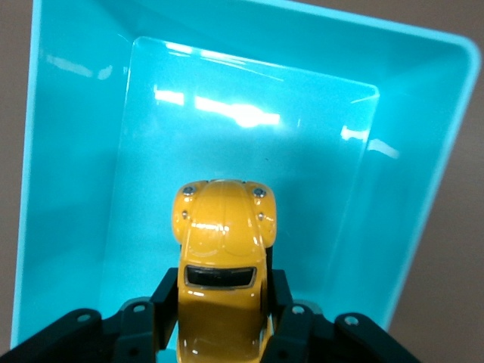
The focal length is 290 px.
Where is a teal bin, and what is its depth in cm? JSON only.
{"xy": [331, 107], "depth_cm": 25.9}
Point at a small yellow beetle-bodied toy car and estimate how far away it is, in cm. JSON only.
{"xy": [224, 218], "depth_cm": 12.9}
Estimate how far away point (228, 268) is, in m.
0.125
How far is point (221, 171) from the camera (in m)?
0.277
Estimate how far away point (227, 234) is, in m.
0.127
